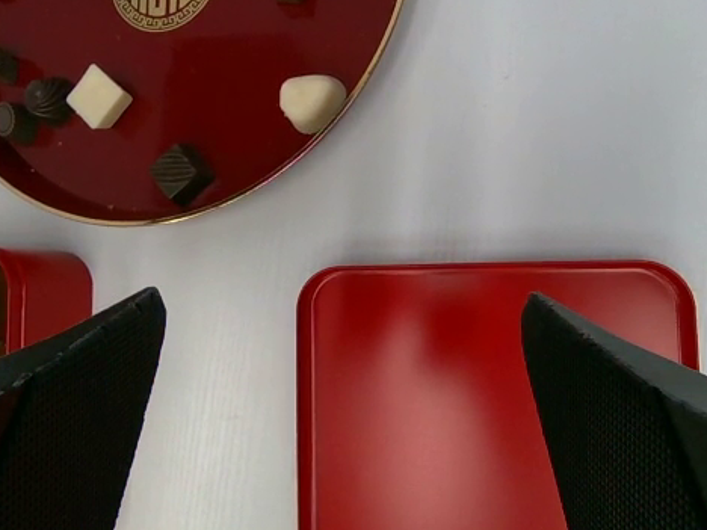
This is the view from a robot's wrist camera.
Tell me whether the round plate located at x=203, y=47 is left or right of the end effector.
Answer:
The round plate located at x=203, y=47? left.
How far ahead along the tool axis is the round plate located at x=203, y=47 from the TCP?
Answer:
Estimated 21.2 centimetres.
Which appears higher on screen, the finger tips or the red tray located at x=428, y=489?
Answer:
In the image, the finger tips appear higher than the red tray located at x=428, y=489.
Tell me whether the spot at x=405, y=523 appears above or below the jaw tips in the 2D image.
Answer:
In the 2D image, the spot at x=405, y=523 is below the jaw tips.
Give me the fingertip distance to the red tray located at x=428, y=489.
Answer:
Distance is 17.9 centimetres.
